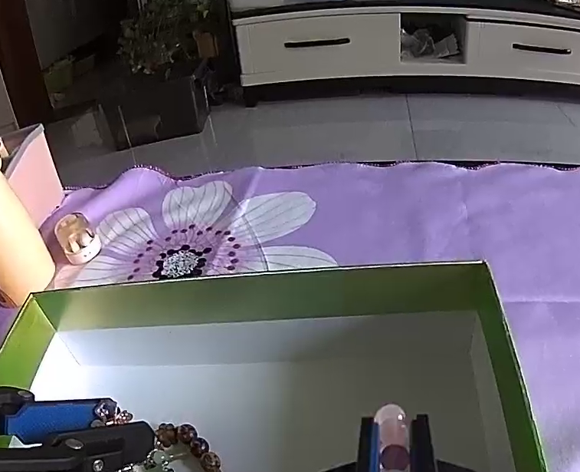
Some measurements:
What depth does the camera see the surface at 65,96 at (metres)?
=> Maybe 2.794 metres.
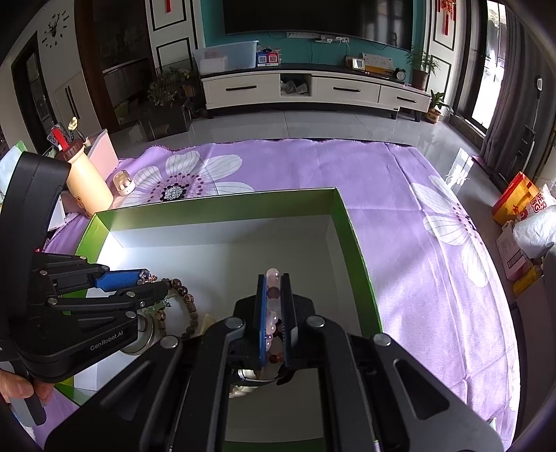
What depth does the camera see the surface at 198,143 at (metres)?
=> Maybe 1.331 metres.
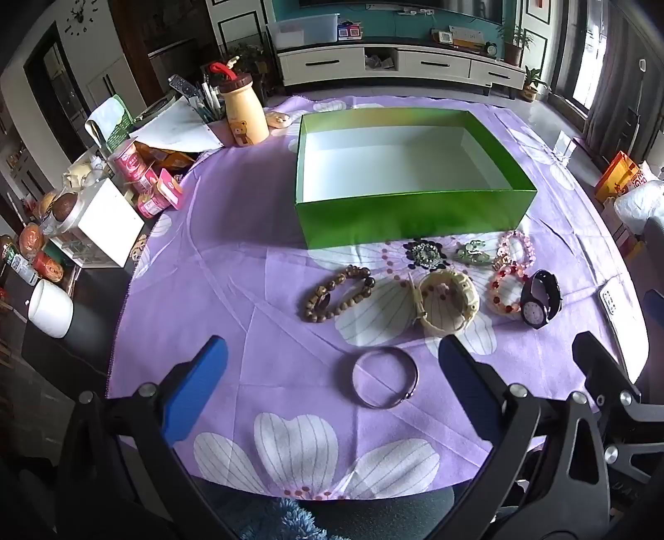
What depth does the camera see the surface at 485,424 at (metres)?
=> Maybe 0.061 metres.
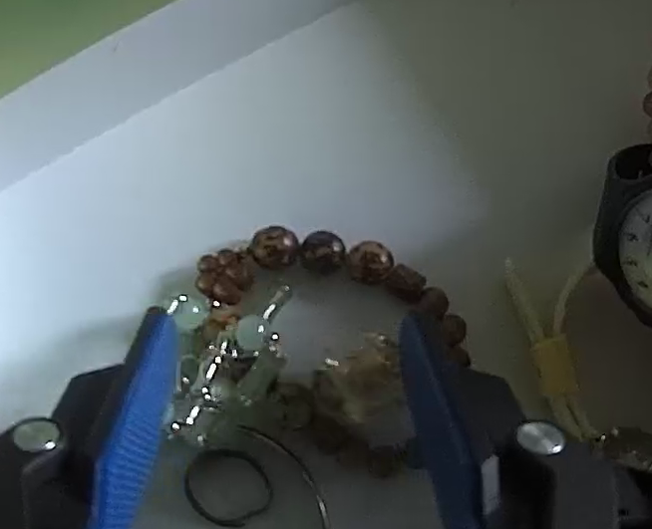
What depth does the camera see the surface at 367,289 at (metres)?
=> Maybe 0.155 metres.
